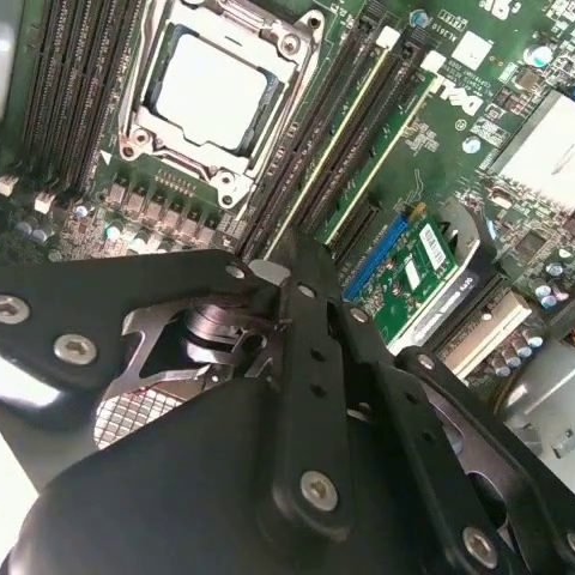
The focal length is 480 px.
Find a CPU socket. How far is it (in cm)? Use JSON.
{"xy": [216, 90], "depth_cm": 21.7}
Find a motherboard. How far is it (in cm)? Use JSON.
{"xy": [462, 146], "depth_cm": 22.8}
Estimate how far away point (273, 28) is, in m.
0.203
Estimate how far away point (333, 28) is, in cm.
20.6
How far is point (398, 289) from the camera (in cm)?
21.8
